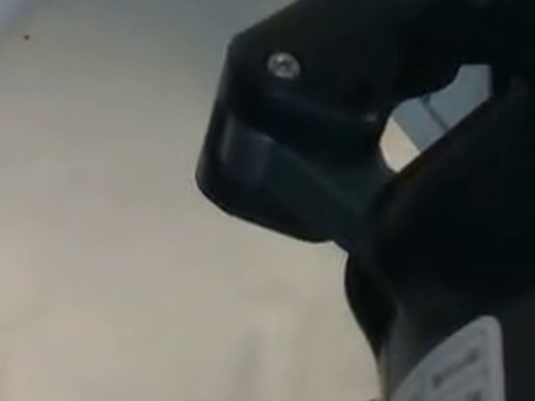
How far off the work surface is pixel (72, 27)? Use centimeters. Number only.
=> 0.0
